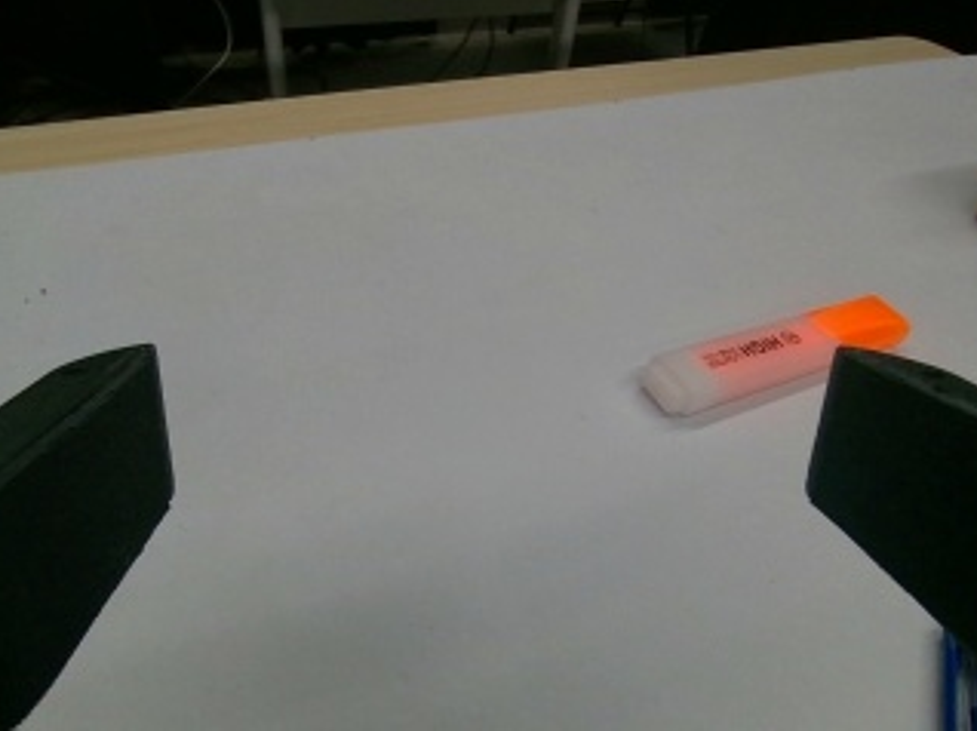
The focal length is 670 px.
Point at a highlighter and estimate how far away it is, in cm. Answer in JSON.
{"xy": [751, 360], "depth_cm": 25.0}
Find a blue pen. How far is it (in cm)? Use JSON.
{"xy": [975, 698], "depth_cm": 17.8}
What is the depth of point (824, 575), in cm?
20.4
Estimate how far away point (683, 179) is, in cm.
36.6
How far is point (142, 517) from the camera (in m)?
0.083
